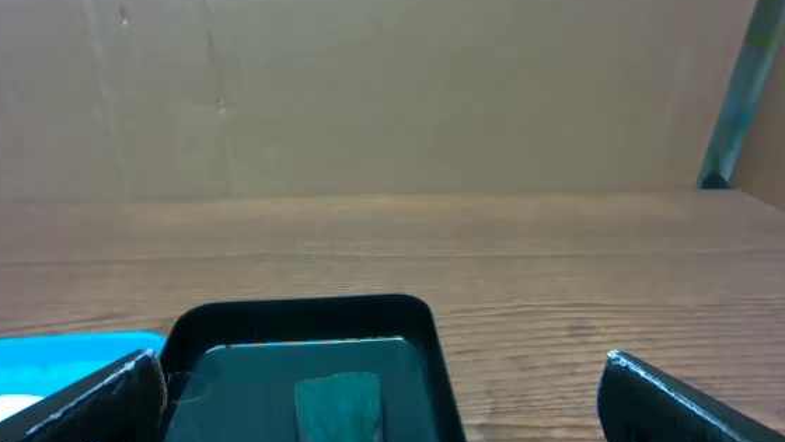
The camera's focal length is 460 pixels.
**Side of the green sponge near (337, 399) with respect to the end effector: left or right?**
left

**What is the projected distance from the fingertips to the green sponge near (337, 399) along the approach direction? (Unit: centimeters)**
13

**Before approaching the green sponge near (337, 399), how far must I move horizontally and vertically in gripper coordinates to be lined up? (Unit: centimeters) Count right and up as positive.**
(-3, -15)

